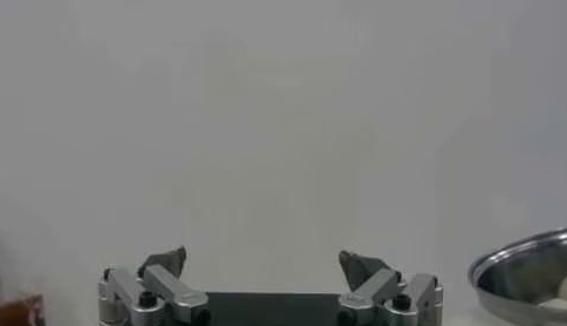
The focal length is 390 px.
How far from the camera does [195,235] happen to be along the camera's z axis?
67.4cm

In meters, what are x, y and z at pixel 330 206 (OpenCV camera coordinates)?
(0.080, 0.075, 0.672)

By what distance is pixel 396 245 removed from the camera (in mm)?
671

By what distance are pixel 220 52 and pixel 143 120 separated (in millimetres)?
185

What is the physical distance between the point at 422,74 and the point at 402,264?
32.4 centimetres

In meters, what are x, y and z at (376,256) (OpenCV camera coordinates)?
(0.156, 0.158, 0.671)

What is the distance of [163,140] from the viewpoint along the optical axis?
677 mm

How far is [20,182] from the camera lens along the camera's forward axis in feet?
2.229

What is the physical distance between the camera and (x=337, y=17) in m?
0.680

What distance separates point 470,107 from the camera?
678 mm

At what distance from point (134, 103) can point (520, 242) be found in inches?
24.26

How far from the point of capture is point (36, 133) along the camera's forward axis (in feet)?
2.233

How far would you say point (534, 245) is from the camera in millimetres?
463

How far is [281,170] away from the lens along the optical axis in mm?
674

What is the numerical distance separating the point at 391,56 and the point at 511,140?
0.242 m

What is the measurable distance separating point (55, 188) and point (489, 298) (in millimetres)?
689

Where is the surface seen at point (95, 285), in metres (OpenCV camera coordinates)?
(-0.344, 0.224, 0.673)

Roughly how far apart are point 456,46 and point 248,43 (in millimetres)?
355
